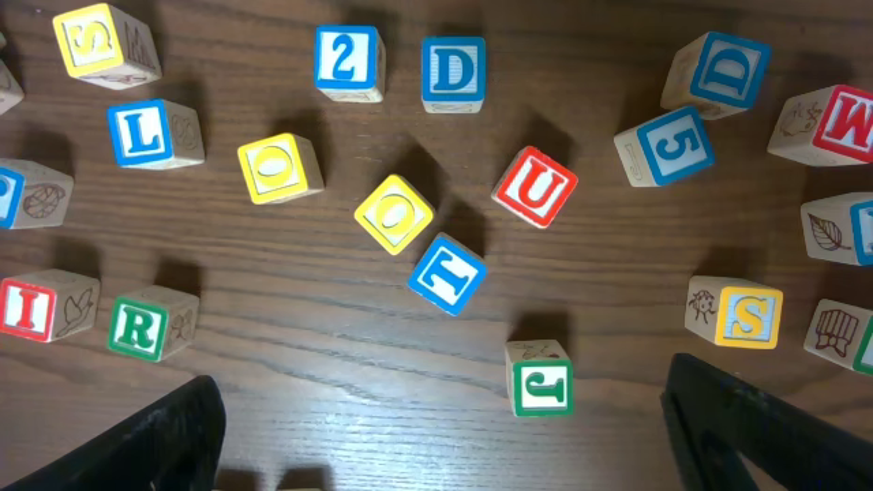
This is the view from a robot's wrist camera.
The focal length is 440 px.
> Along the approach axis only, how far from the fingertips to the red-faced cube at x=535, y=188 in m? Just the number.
0.133
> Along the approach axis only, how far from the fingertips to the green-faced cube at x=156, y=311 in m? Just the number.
0.121
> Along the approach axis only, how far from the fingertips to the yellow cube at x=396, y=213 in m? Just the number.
0.132
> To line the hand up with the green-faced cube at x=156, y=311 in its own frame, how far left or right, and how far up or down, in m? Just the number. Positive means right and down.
[-0.144, 0.056]
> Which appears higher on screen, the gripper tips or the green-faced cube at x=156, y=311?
the green-faced cube at x=156, y=311
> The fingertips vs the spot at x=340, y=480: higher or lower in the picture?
higher
